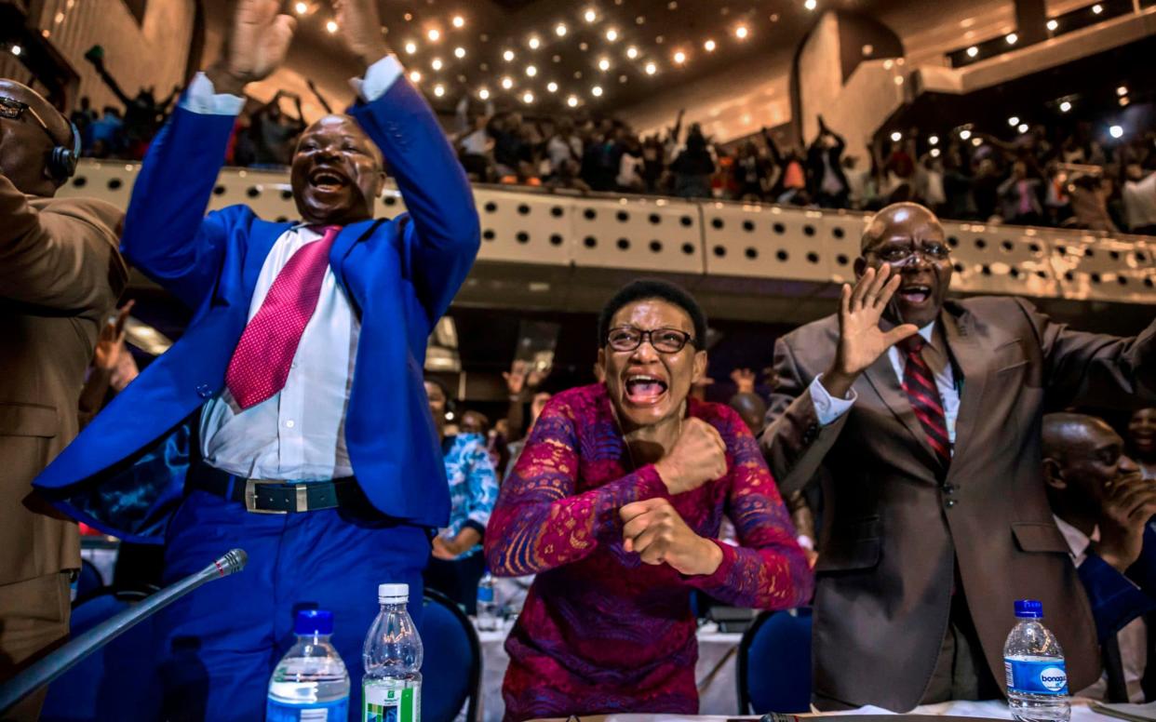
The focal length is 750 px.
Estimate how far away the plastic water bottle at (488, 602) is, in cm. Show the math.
Opposite edges: (487, 573), (487, 630)
Actual size ≈ 24.9 cm
Size in the image = 630 - 573 = 57 px
Distance = focal length · actual size / size in the image = 750 · 24.9 / 57 = 327.6 cm
